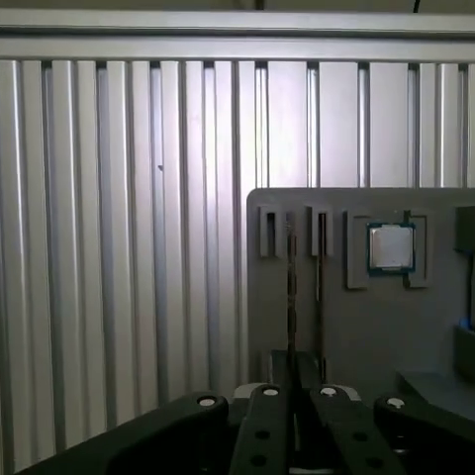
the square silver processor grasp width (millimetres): 33
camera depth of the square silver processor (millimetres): 283
